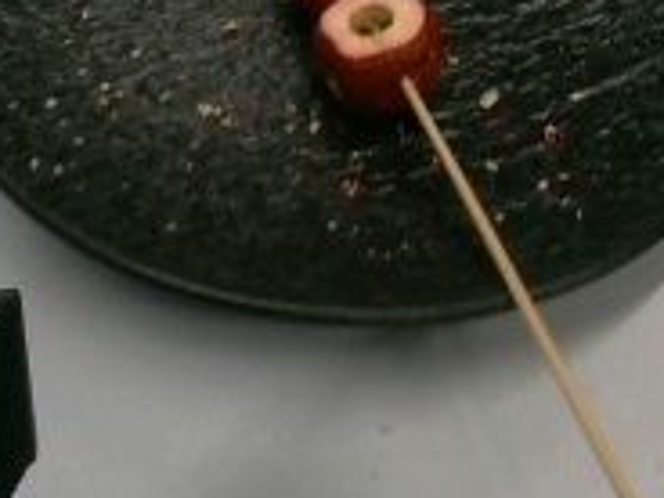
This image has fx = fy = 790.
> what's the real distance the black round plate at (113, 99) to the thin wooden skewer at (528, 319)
11.1 cm
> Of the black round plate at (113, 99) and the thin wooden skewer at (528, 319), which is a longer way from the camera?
the black round plate
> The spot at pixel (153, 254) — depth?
15.5 cm
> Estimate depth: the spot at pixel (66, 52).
19.7 cm
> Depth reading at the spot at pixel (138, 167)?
17.6 cm
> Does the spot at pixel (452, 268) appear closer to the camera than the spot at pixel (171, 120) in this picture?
yes
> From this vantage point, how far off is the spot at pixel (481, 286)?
16.0 cm
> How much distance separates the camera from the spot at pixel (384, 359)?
17.2 cm
